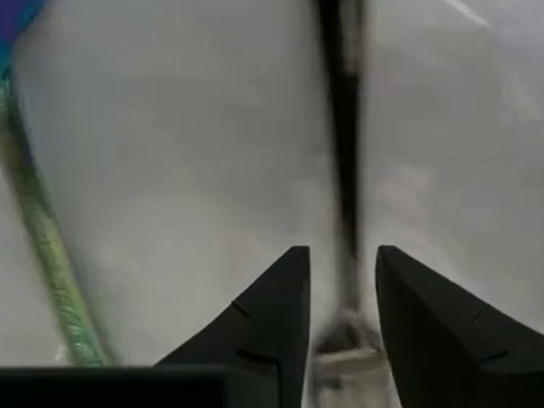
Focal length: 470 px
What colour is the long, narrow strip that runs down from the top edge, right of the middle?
Black
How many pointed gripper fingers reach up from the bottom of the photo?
There are two pointed gripper fingers.
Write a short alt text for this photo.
A blurry close-up of a gripper above a pale surface with slim, long objects lying on it.
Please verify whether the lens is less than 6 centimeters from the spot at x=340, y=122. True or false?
False
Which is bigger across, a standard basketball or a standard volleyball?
A basketball
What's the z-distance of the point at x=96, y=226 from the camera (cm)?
12.5
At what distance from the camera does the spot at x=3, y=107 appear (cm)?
10.6
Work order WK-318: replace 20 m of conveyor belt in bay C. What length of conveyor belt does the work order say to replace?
The work order says to replace 20 m of conveyor belt.
